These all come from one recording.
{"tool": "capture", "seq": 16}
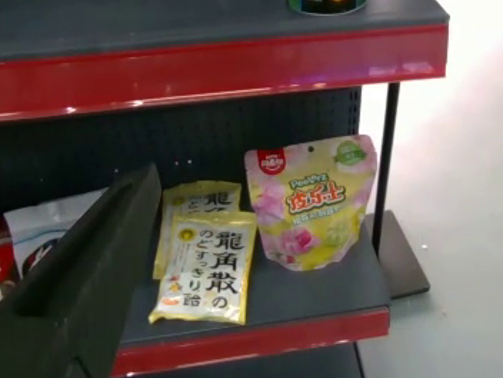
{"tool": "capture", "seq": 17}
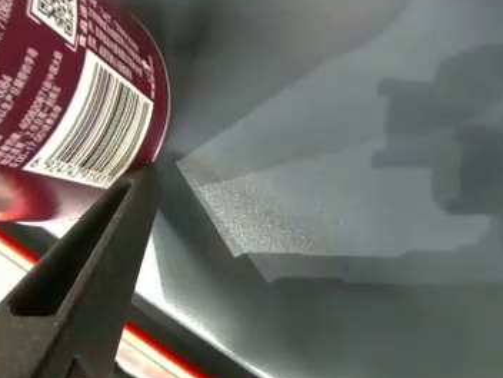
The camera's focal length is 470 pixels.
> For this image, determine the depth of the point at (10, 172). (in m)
0.09 m
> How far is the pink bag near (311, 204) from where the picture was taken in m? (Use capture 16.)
0.64 m
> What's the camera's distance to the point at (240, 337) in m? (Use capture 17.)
0.13 m
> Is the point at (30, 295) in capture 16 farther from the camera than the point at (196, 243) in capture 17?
No
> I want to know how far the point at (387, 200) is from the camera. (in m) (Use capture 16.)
1.47 m
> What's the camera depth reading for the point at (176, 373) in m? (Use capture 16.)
1.05 m
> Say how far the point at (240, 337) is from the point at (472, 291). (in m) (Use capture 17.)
0.06 m
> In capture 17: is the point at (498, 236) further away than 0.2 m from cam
No
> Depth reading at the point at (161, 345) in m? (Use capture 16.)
0.66 m
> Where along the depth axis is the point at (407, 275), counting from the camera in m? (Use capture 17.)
0.12 m
